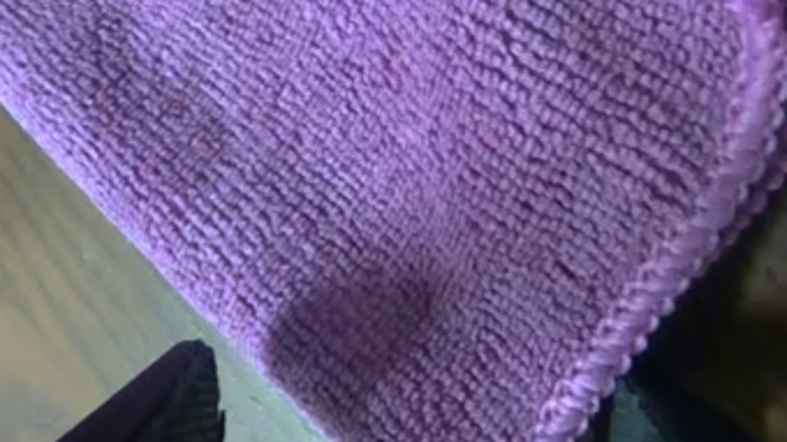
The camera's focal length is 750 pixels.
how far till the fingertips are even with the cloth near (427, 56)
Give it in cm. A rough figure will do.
2 cm.
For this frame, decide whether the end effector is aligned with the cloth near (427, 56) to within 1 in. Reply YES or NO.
NO.
